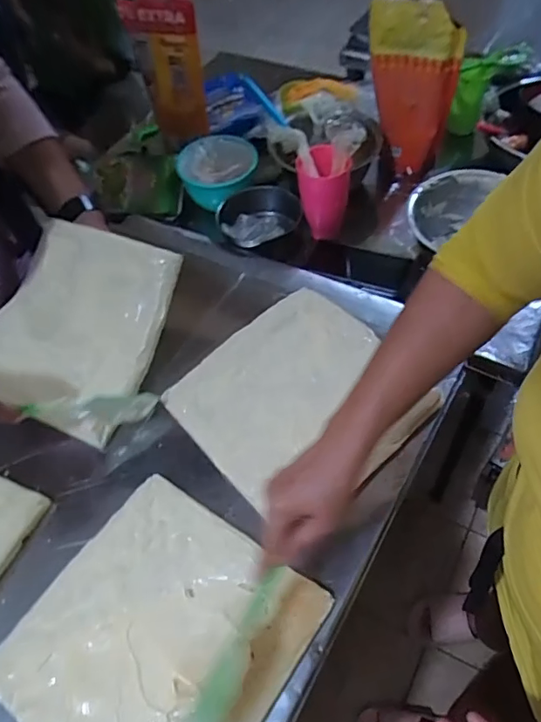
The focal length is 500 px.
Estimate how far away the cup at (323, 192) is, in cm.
81.0
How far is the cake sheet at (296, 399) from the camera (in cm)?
60.2
